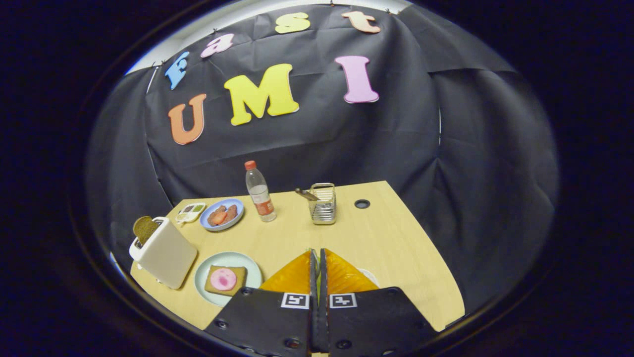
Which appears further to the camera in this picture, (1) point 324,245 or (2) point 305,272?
(1) point 324,245

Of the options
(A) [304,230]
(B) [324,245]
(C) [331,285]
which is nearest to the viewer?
(C) [331,285]

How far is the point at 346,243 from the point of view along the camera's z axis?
40.2cm

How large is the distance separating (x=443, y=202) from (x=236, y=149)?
3.871 ft

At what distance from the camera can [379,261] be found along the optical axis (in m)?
0.32

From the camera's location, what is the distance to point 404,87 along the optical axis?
584 millimetres

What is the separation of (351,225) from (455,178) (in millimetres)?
608

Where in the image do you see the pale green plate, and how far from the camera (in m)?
(205, 266), 0.292 m

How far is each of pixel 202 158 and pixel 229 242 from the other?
0.63m

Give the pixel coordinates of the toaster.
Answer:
(166, 252)

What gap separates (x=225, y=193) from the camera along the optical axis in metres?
0.84

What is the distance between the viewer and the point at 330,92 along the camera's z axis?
0.63 m

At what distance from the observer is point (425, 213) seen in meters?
0.88

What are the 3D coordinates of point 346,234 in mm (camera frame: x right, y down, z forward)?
(72, 177, 436)

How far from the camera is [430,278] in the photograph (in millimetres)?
225

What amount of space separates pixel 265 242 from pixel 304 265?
0.38 metres

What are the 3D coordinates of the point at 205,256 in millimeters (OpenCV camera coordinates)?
(-372, 277, 349)

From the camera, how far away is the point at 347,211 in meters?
0.54

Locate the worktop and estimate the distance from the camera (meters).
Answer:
(386,233), 0.411 meters

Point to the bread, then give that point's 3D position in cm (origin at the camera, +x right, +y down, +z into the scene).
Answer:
[227, 279], at (-22.4, 26.9, 25.4)

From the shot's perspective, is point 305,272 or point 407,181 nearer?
point 305,272
